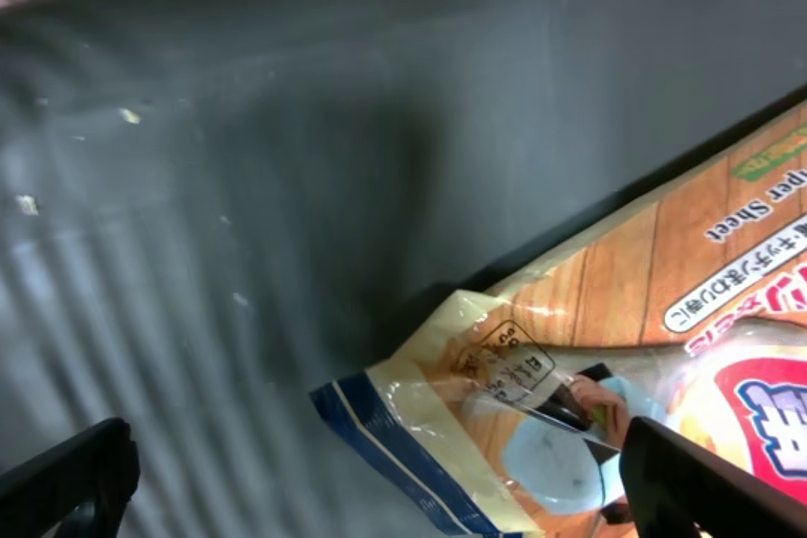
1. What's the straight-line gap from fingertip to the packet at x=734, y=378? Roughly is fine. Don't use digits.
four inches
